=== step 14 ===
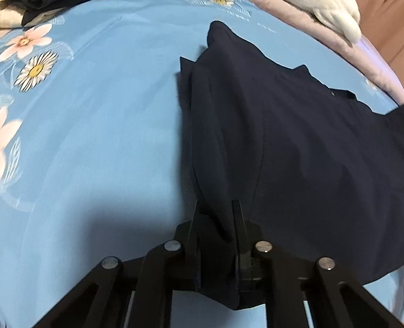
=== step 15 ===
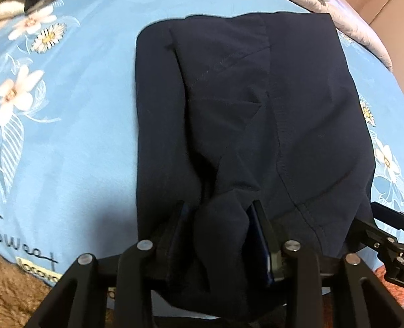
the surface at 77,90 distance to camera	0.177 metres
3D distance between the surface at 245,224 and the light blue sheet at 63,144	0.163 metres
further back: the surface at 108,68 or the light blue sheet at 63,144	the surface at 108,68
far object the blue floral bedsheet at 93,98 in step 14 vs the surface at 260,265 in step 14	the blue floral bedsheet at 93,98 in step 14
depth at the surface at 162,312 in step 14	0.048 metres
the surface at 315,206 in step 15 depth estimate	0.133 metres
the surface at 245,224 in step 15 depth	0.090 metres
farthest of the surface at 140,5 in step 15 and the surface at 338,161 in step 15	the surface at 140,5 in step 15
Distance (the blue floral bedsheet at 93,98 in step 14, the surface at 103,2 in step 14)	0.287 metres
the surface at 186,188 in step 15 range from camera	0.126 metres
